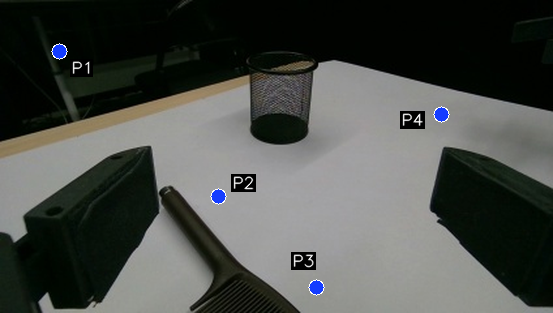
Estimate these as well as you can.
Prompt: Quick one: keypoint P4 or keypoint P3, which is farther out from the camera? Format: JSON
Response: {"answer": "keypoint P4"}

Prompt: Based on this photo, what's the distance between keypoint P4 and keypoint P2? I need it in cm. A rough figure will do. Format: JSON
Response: {"answer_cm": 40}

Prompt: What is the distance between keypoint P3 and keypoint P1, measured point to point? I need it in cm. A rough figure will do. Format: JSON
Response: {"answer_cm": 166}

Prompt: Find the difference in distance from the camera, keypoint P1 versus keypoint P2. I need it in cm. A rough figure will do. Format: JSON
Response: {"answer_cm": 105}

